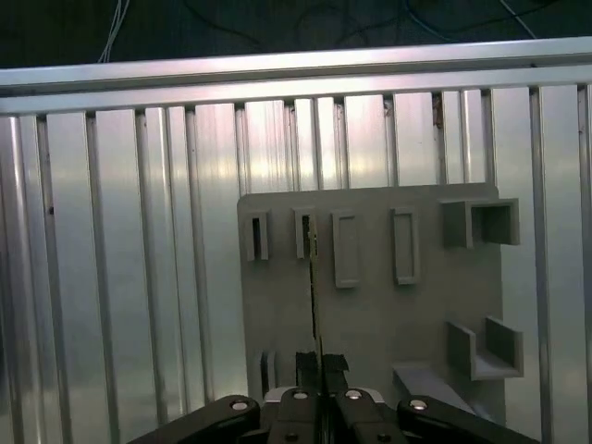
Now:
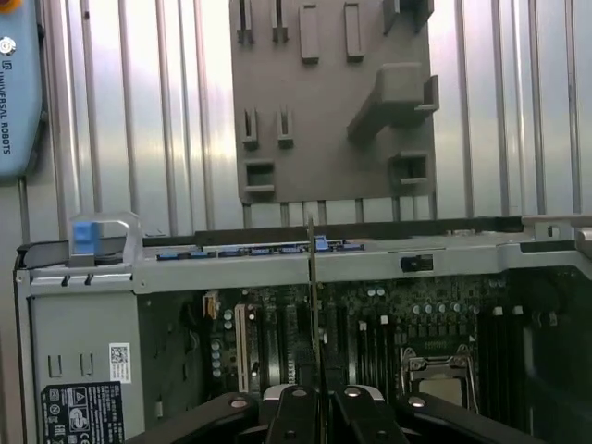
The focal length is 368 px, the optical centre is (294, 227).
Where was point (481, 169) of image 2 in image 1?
[562, 418]
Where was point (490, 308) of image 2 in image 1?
out of view
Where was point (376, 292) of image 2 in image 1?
out of view
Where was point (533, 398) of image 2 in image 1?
out of view
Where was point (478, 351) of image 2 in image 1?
out of view
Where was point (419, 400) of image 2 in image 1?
on the gripper
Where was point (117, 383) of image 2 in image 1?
out of view
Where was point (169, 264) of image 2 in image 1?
out of view
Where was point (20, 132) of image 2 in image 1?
out of view
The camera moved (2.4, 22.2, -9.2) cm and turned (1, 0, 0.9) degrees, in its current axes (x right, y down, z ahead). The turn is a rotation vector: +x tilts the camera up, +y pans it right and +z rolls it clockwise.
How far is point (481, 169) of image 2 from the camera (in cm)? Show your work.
Same point in image 1: (562, 418)
Lens distortion: small
Without the rotation = (562, 418) rotated by (-1, 0, -0.9) degrees = (568, 422)
Shift in y = 422 - 169 = 253 px
Pixels from centre = 422 - 227 = 195 px
Depth = (focal length * move down - pixels from centre * move ahead) / shift = (368 * 22.2 - 195 * (-9.2)) / 253 = (8169.6 - (-1794)) / 253 = 9963.6 / 253 = 39.4 cm
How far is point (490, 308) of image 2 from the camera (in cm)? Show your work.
Same point in image 1: out of view, so can't triangulate
Depth ≈ 36.9 cm
